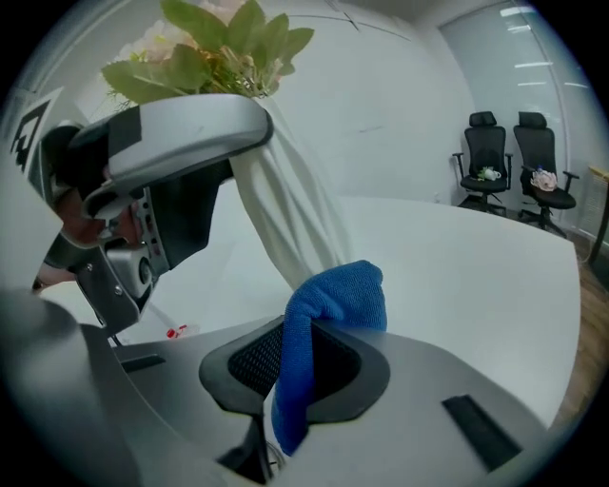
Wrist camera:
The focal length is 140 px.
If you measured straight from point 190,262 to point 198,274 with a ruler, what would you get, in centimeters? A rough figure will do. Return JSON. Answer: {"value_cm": 8}
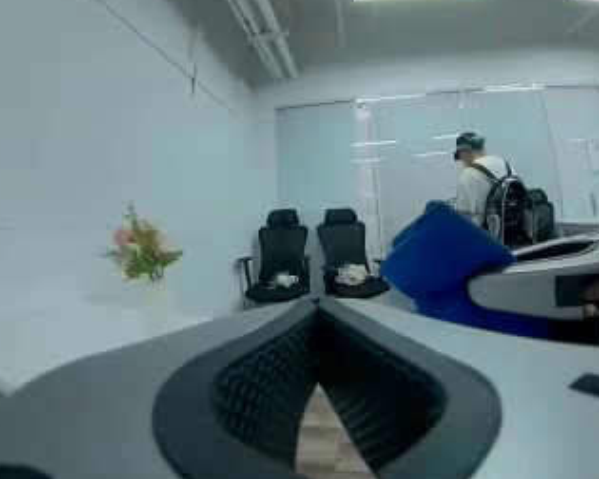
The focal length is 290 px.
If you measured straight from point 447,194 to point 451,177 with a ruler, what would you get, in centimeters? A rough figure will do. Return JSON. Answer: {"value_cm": 18}
